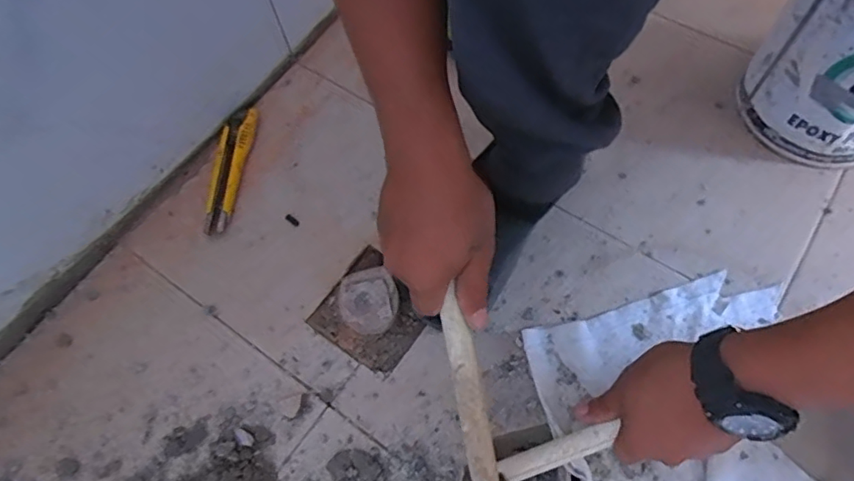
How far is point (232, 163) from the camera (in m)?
0.618
